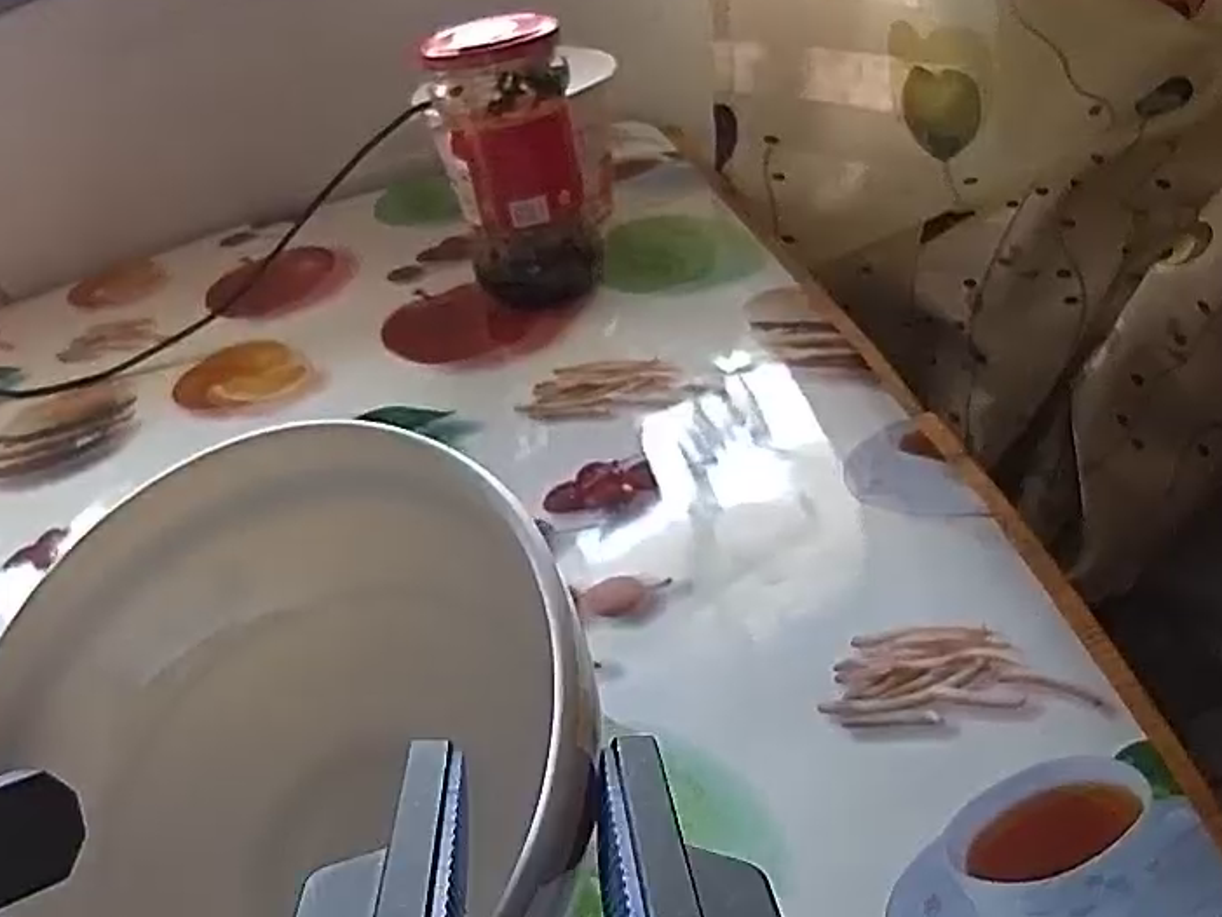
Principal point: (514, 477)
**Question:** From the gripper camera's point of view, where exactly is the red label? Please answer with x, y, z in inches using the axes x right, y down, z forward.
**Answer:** [0.1, -5.9, 18.9]

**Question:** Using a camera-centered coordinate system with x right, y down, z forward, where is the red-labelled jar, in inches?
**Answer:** [-0.4, -7.3, 17.8]

